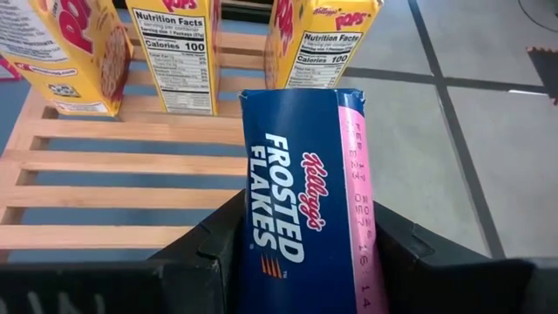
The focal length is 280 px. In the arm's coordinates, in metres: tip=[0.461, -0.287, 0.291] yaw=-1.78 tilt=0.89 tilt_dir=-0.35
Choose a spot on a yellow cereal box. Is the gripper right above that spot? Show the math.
Yellow cereal box: at (66, 47)
Spot straight below the gripper: (303, 203)
Error right in the image ≈ -0.127 m
Error up in the image ≈ 0.094 m
Image right, in the arm's axes = (cos(yaw), sin(yaw)) = (cos(-1.78), sin(-1.78)) = (-0.208, -0.978)
Image up, in the arm's axes = (-sin(yaw), cos(yaw)) = (0.978, -0.208)
Move = error right × image right + error up × image up = -0.127 × (-0.208, -0.978) + 0.094 × (0.978, -0.208) = (0.118, 0.105) m
Goal = tip + move = (0.461, -0.287) + (0.118, 0.105) = (0.579, -0.182) m
Length of the move = √(0.118² + 0.105²) = 0.158 m
Lined up (within 0.02 m)? 0.158 ≥ 0.02, so no
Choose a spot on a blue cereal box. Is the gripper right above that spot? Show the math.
Blue cereal box: at (310, 273)
Spot straight below the gripper: (303, 203)
Error right in the image ≈ -0.006 m (measured in the arm's xy plane; from this camera angle, the point appears right of the landing spot)
Error up in the image ≈ -0.029 m
Image right, in the arm's axes = (cos(yaw), sin(yaw)) = (cos(-1.78), sin(-1.78)) = (-0.208, -0.978)
Image up, in the arm's axes = (-sin(yaw), cos(yaw)) = (0.978, -0.208)
Move = error right × image right + error up × image up = -0.006 × (-0.208, -0.978) + (-0.029) × (0.978, -0.208) = (-0.027, 0.012) m
Goal = tip + move = (0.461, -0.287) + (-0.027, 0.012) = (0.434, -0.275) m
Length of the move = √((-0.027)² + 0.012²) = 0.030 m
Lined up (within 0.02 m)? 0.030 ≥ 0.02, so no
